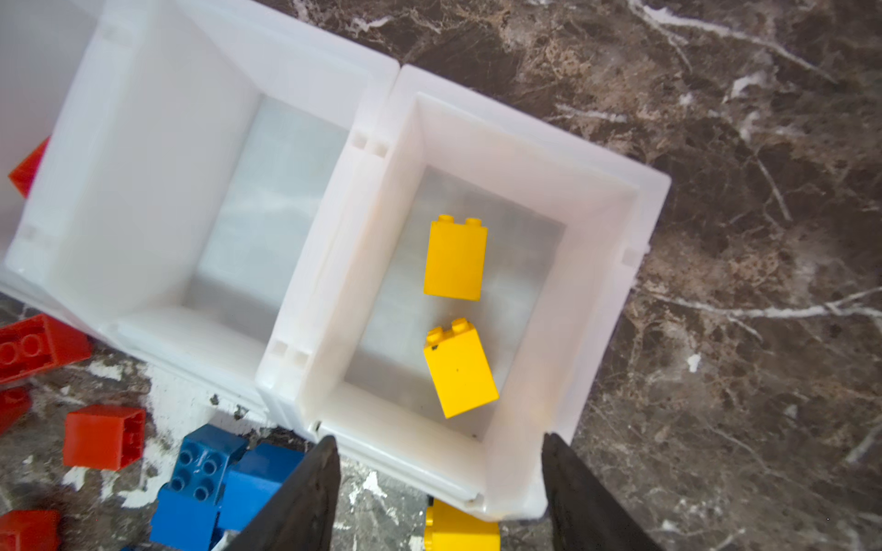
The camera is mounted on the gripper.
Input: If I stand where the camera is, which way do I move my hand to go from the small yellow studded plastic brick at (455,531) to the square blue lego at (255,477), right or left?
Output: left
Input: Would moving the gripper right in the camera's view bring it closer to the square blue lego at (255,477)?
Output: no
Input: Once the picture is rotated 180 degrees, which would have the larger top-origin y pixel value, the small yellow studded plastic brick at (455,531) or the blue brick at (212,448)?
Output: the blue brick
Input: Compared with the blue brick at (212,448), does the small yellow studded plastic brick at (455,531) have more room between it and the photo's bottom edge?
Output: no
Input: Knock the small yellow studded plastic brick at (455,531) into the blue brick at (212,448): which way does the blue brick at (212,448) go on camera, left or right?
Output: left
